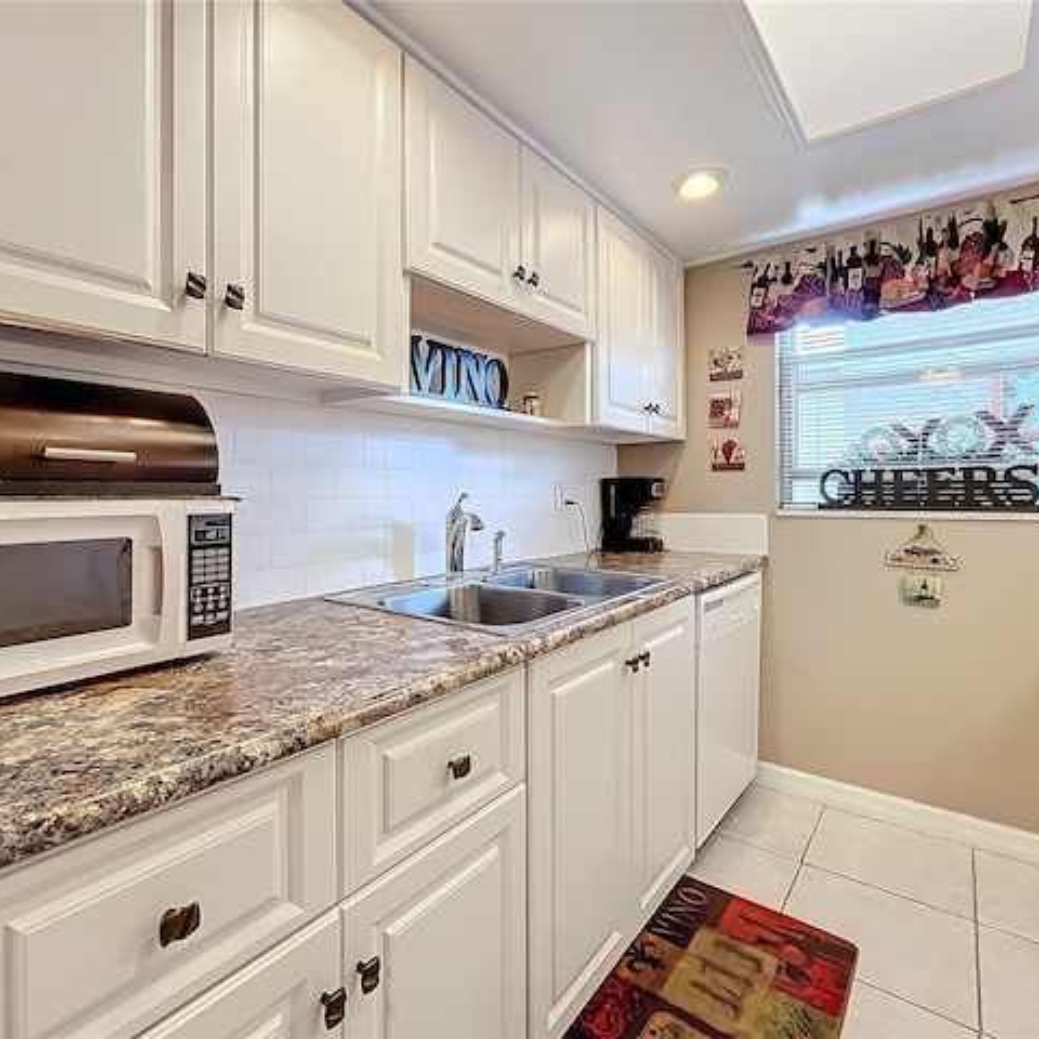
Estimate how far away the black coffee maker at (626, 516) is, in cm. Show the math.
Edge pixels: (632, 476), (632, 551)
Actual size ~ 32.8 cm
Size in the image = 551 - 476 = 75 px
Focal length ~ 630 px
Distance = focal length * actual size / size in the image = 630 * 32.8 / 75 = 275.5 cm
